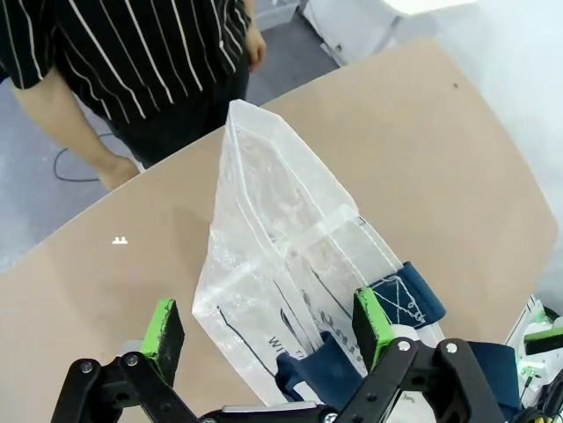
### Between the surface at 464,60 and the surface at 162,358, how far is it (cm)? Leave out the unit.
151.9

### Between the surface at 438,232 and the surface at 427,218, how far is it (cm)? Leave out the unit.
3.2

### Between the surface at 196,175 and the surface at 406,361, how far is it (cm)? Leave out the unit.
37.8

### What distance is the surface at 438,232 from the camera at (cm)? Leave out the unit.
48.3

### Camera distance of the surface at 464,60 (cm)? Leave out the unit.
112.6

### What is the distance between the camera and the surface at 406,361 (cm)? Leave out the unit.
8.7

